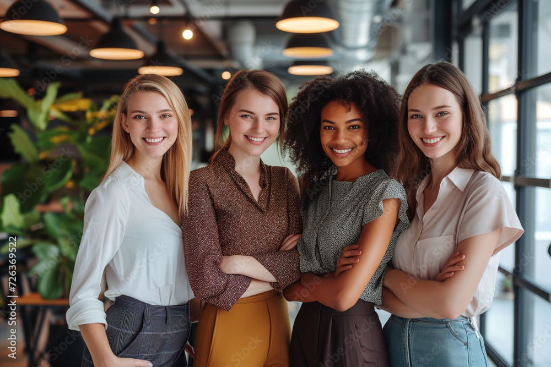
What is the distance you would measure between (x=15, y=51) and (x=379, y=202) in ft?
29.3

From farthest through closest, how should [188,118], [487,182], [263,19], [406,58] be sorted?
1. [263,19]
2. [406,58]
3. [188,118]
4. [487,182]

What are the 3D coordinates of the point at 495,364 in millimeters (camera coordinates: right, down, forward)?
(1358, 1121, 2752)

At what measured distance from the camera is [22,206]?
312 centimetres

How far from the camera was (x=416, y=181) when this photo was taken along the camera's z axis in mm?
1713

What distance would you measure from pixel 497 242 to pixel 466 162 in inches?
11.3

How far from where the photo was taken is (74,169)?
11.0 ft

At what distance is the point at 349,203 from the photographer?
160 centimetres

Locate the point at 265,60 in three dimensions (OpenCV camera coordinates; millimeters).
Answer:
(-169, -2165, 7805)

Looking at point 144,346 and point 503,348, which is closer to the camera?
point 144,346

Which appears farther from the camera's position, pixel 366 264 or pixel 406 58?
pixel 406 58

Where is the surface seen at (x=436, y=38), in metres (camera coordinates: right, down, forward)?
(1.26, -1.14, 3.49)

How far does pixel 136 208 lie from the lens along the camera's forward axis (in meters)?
1.56

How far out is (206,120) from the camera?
30.5 ft

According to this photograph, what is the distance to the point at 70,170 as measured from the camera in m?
3.10

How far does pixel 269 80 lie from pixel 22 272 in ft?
11.8

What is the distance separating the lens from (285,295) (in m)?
1.73

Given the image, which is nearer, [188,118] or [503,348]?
[188,118]

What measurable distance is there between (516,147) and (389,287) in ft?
4.13

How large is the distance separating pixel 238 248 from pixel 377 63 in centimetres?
745

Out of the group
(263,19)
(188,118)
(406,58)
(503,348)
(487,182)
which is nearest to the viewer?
(487,182)

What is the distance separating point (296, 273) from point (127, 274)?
62 cm

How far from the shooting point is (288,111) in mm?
1830
